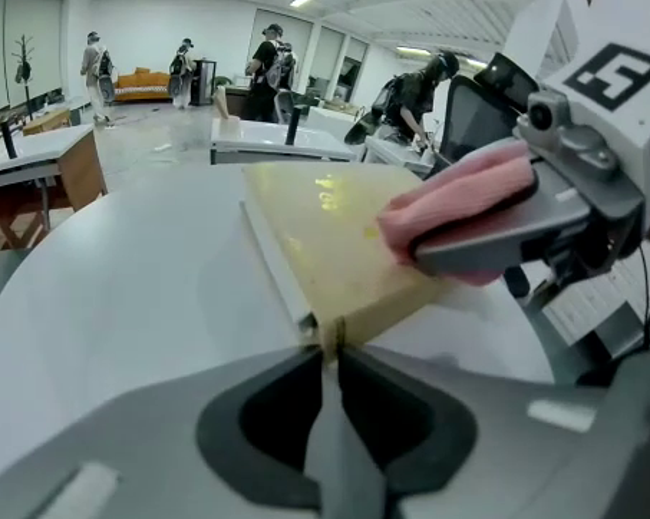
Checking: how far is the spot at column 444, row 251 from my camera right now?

4.5 inches

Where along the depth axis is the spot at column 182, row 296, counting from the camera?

5.2 inches

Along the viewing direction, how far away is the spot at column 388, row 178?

8.7 inches

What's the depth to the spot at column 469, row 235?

4.1 inches

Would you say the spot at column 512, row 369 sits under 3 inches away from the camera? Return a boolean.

False

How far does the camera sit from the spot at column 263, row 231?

5.7 inches

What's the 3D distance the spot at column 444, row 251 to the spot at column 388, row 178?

5.4 inches

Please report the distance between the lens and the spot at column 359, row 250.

5.6 inches

